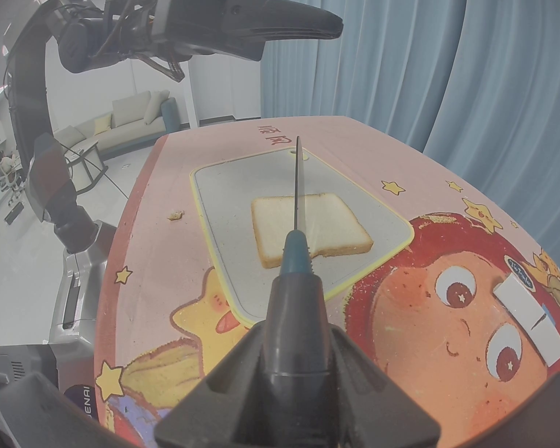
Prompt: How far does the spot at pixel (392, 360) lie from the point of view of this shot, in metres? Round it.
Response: That's 0.10 m.

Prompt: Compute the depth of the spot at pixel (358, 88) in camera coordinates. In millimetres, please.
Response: Depth: 1022 mm.

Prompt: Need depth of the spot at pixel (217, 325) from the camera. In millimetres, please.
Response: That's 123 mm.

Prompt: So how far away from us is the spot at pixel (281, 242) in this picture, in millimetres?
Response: 157 mm, roughly.

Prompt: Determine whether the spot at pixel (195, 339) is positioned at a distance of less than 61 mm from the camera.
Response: no

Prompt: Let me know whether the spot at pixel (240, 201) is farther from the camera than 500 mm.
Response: no

